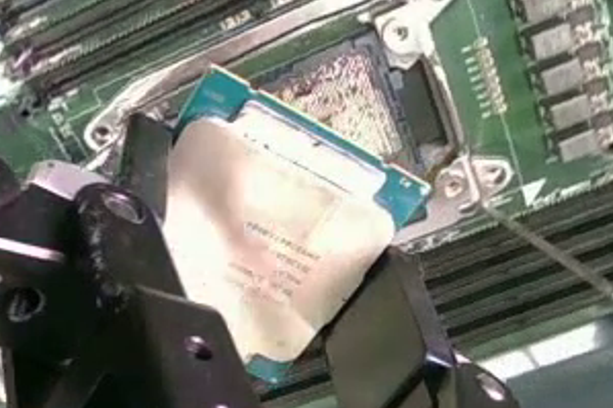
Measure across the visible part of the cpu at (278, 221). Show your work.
Physical size ≈ 4.3 cm
Opposite edges: (174, 128), (353, 288)
Apparent size = √((353 − 174)² + (288 − 128)²) = 240 px
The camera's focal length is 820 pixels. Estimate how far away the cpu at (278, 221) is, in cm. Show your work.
Distance = focal length × physical size ÷ apparent size = 820 × 4.3 ÷ 240 = 14.7 cm
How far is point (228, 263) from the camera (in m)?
0.14
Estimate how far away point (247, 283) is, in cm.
14.4
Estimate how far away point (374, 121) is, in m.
0.21
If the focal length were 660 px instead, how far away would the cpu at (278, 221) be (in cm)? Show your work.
Distance = focal length × physical size ÷ apparent size = 660 × 4.3 ÷ 240 = 11.8 cm
